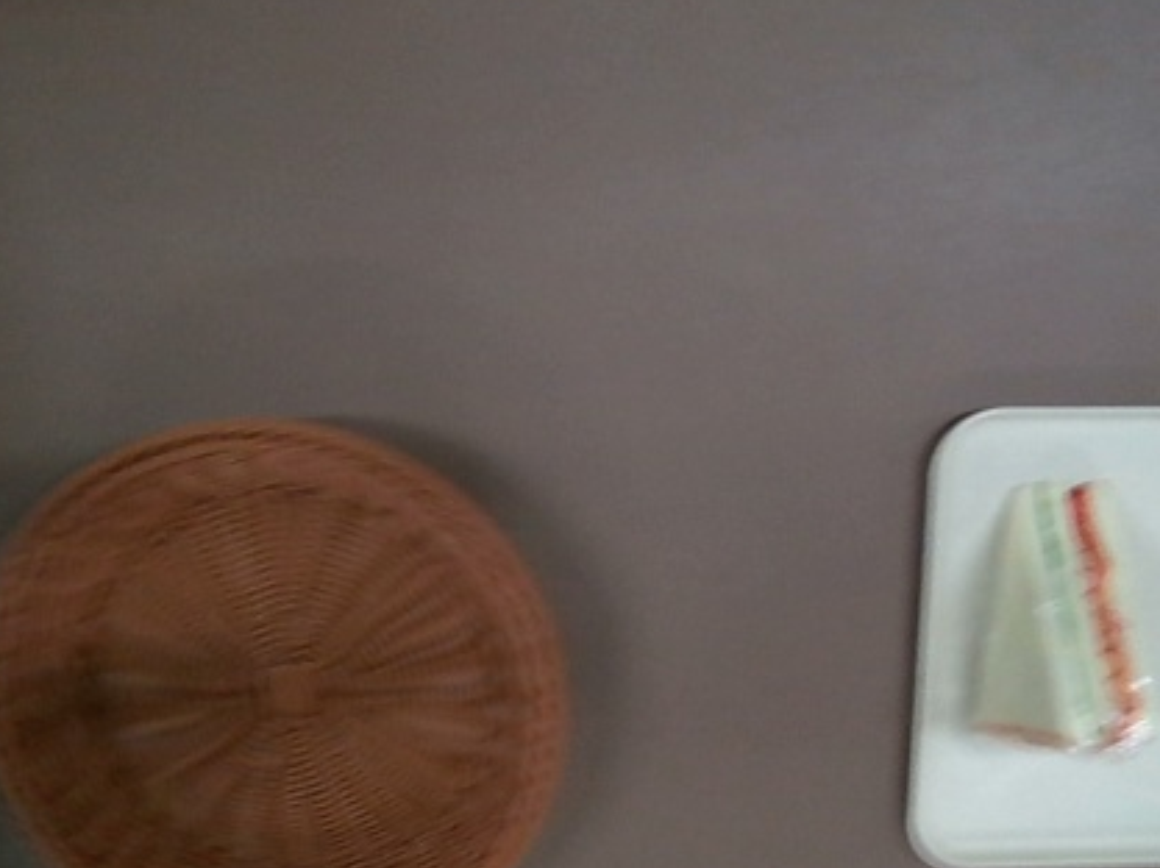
### Not the length, the width: how wide is the sandwich seen at 1061,619? [millimeters] Return JSON.
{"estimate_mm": 72}

### Compute the real length of the sandwich seen at 1061,619. [millimeters] Return JSON.
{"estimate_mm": 142}

